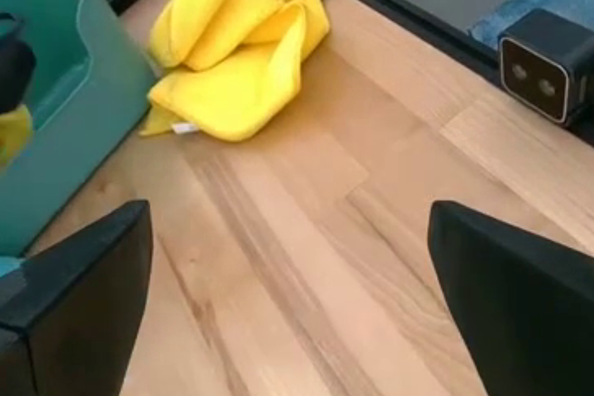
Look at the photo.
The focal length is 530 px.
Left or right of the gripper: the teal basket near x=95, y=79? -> Left
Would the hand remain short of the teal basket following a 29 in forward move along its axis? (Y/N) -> N
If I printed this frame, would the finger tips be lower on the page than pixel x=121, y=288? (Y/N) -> N
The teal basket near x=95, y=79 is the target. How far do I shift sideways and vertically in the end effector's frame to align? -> 5.1 in to the left, 1.6 in down
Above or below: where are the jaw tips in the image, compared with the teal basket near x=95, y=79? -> Below
